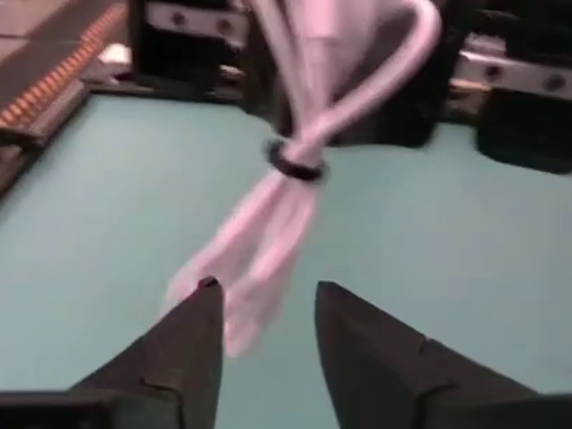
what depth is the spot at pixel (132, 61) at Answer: It's 7.7 in away.
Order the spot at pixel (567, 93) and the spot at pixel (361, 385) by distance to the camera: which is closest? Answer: The spot at pixel (361, 385) sits closer.
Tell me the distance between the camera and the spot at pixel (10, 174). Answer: Around 19.3 in.
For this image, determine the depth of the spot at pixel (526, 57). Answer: It's about 6.9 in away.
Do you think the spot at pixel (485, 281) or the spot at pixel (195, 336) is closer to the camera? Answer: That would be the spot at pixel (195, 336).
